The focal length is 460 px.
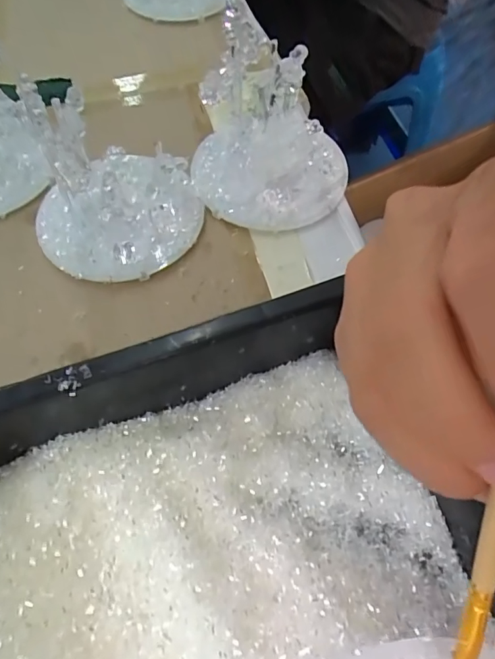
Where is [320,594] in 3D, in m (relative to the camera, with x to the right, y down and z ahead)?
(0.036, 0.129, 0.226)

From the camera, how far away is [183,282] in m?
0.351

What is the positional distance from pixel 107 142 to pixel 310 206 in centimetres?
27.6

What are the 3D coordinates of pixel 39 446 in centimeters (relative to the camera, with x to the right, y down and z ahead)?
(-11.1, 6.2, 24.8)

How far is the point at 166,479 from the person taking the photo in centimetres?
25.2

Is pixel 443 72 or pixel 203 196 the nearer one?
pixel 203 196

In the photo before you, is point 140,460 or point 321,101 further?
point 321,101

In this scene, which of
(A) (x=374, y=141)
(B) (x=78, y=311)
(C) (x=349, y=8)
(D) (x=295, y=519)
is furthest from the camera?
(A) (x=374, y=141)

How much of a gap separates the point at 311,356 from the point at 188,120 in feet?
1.118

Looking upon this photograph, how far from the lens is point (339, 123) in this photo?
0.921 meters

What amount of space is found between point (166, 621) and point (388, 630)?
0.107 m

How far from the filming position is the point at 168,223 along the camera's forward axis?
1.185 ft

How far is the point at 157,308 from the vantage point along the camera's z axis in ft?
1.130

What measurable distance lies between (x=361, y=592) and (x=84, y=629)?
0.137 metres

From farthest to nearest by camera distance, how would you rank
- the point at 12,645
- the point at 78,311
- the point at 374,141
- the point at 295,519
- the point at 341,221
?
the point at 374,141, the point at 341,221, the point at 78,311, the point at 295,519, the point at 12,645

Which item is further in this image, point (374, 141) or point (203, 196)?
point (374, 141)

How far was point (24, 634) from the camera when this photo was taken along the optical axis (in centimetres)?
21.3

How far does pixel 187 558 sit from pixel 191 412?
7.6 cm

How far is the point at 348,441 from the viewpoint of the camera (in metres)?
0.283

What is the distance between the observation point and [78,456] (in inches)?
9.66

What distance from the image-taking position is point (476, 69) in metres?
0.955

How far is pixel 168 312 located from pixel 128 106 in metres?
0.246

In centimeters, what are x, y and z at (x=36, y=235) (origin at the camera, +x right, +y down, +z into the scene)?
(-16.7, -7.5, 36.7)
